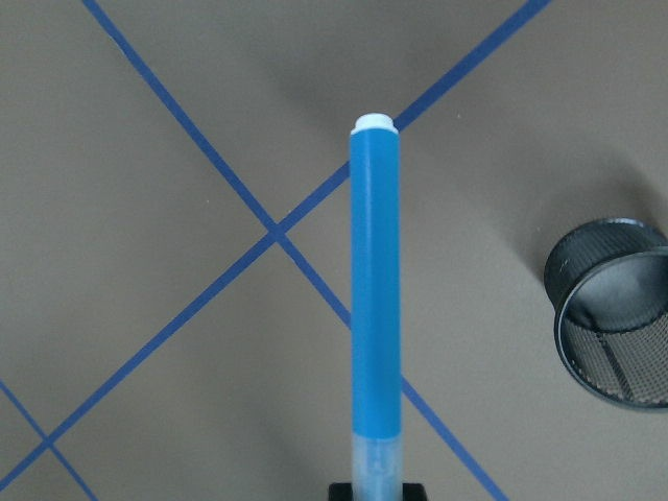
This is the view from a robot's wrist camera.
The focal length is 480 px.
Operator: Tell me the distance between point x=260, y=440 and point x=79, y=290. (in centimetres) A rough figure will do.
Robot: 24
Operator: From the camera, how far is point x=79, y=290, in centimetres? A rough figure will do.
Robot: 49
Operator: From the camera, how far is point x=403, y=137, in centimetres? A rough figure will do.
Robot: 35
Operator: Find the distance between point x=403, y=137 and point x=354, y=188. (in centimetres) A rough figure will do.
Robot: 23
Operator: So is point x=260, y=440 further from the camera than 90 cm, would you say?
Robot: no
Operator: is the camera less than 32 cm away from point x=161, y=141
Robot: no
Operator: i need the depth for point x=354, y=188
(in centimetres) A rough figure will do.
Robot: 14
